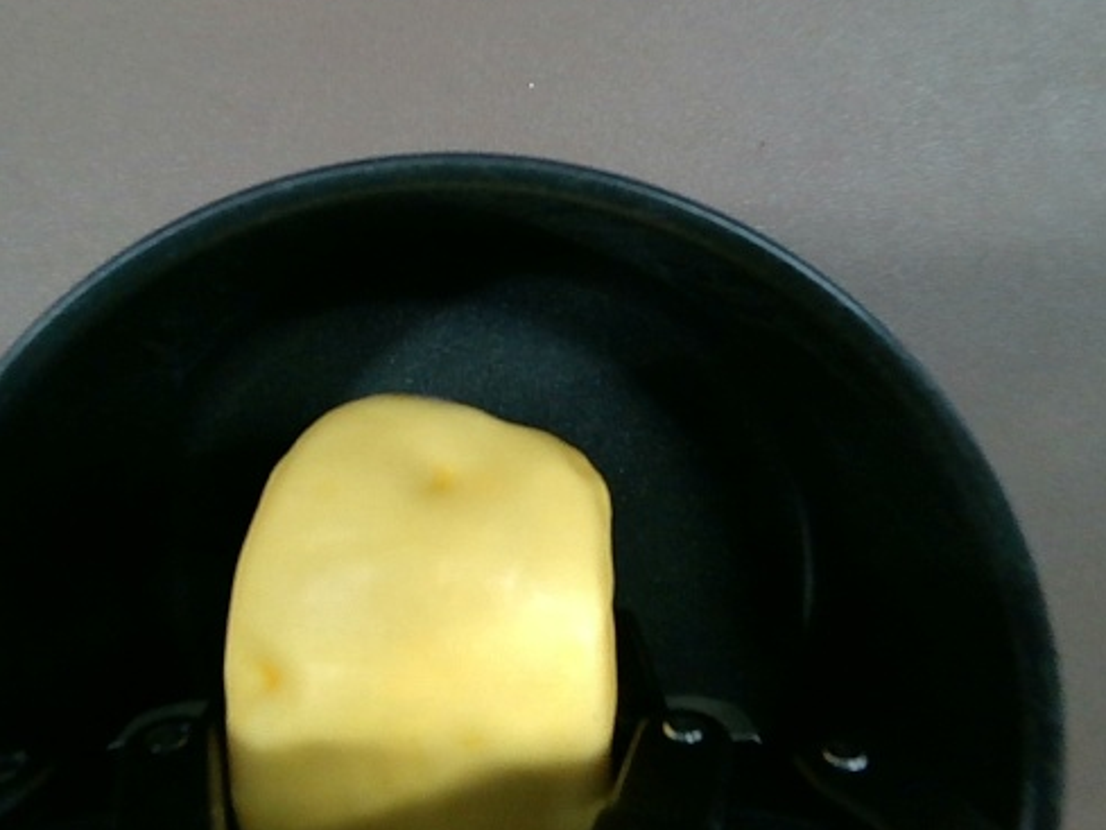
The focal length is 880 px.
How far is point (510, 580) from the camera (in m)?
0.110
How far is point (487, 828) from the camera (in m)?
0.104
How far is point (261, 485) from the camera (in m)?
0.183
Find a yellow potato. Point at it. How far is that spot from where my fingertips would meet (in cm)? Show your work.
Where the fingertips would meet: pixel (451, 650), depth: about 16.4 cm
Yellow potato: pixel (421, 656), depth: about 10.5 cm
Forward = object depth - fingertip depth = 10.5 - 16.4 = -5.9 cm
Right of the fingertips: about 0.0 cm
Down from the fingertips: about -2.0 cm
Total distance = sqrt(forward^2 + right^2 + down^2) = sqrt((-5.9)^2 + 0.0^2 + (-2.0)^2) = 6.2 cm
